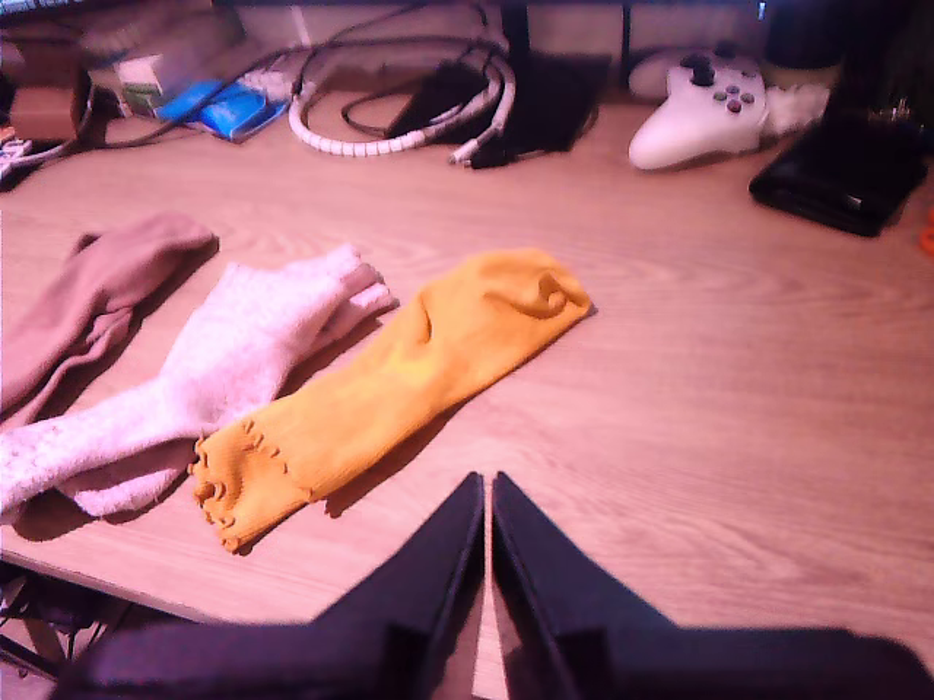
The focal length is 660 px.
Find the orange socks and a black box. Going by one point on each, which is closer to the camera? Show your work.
Orange socks: pixel (410, 372), depth ≈ 38.9 cm
Black box: pixel (839, 166), depth ≈ 46.0 cm
Depths: 38.9 < 46.0
Closer to the camera: orange socks
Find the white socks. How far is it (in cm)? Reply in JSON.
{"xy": [221, 366], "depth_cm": 40.2}
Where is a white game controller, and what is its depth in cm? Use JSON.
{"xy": [701, 110], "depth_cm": 50.7}
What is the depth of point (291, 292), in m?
0.43
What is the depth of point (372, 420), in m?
0.36
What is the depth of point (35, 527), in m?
0.37
